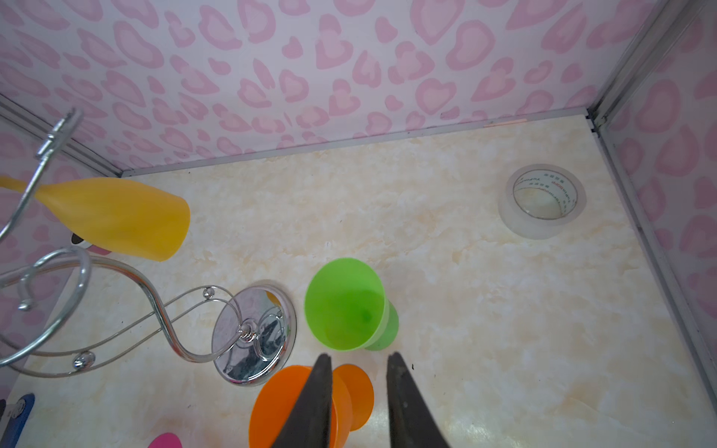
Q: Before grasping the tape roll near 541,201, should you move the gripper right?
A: yep
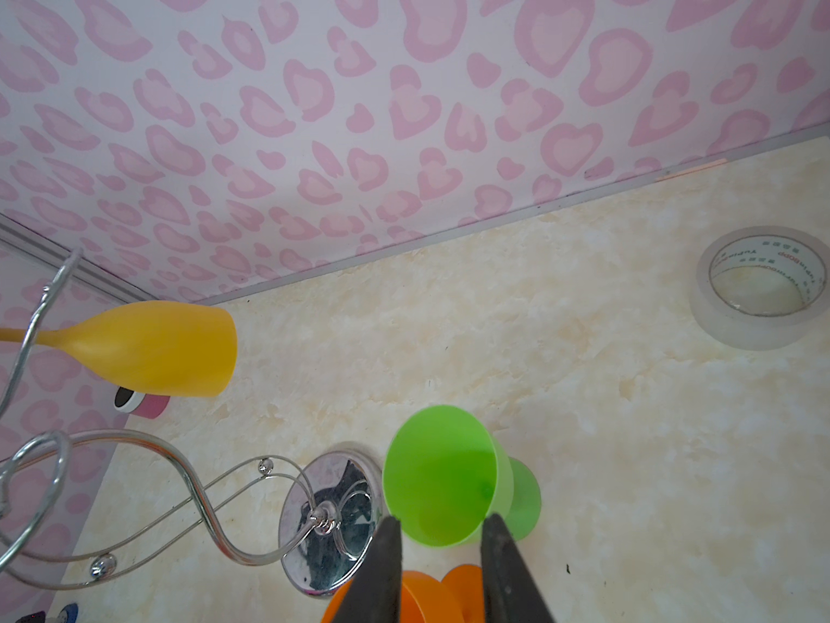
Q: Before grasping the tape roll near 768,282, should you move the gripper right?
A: yep
